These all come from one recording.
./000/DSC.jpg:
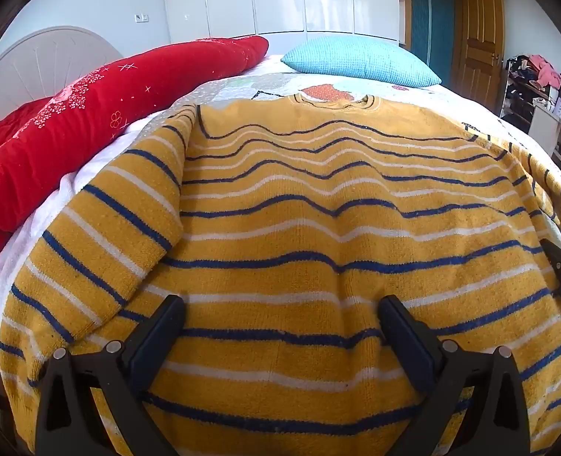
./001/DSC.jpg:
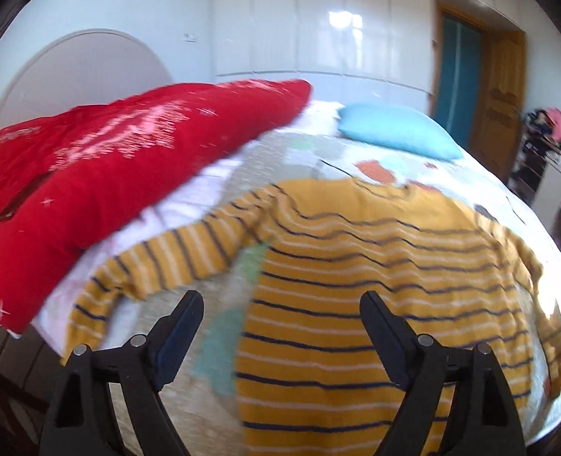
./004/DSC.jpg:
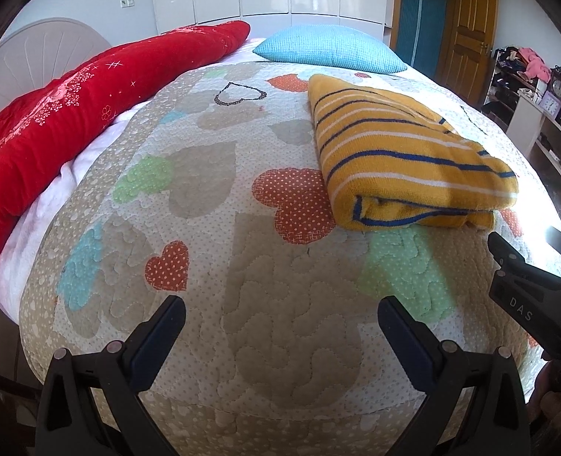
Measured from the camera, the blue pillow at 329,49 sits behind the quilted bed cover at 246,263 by 11.9 in.
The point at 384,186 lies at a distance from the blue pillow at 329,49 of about 22.3 in.
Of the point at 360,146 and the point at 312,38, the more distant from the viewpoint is the point at 312,38.
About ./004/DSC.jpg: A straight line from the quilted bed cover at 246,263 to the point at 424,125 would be 7.6 in long.
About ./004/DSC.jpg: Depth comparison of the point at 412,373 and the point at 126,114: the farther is the point at 126,114.
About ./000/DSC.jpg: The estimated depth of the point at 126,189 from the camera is 4.3 in.
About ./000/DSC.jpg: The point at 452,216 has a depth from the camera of 4.8 in.
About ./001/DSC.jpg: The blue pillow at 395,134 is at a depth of 22.3 in.
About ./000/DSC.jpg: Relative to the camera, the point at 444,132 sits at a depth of 8.7 in.
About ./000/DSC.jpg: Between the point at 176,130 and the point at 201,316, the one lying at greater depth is the point at 176,130.
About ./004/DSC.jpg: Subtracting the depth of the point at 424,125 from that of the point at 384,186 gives -1.1 in.
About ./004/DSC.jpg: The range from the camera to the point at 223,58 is 29.0 in.
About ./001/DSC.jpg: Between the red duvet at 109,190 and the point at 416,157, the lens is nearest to the red duvet at 109,190.
